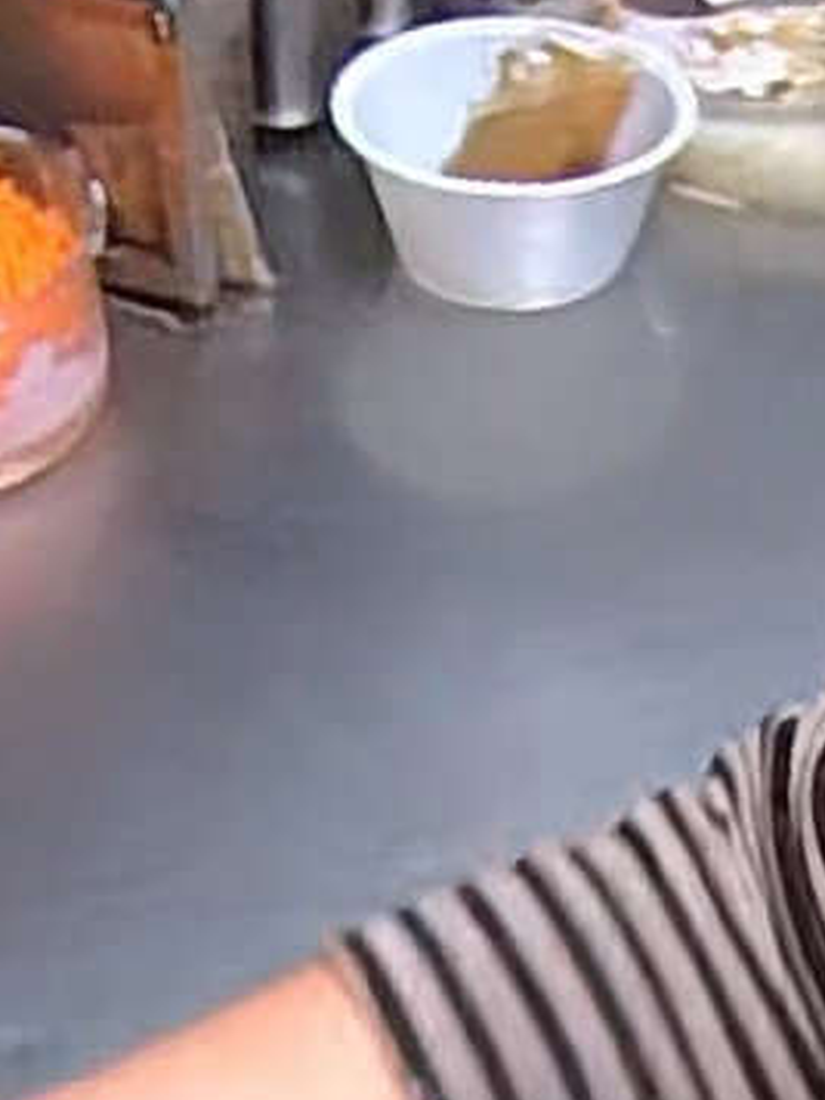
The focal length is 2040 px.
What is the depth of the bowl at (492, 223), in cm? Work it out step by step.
Opposite edges: (332, 126), (698, 126)
Physical size ~ 17.6 cm
Size in the image = 698 - 332 = 366 px
Depth = focal length * physical size / size in the image = 2040 * 17.6 / 366 = 98.1 cm
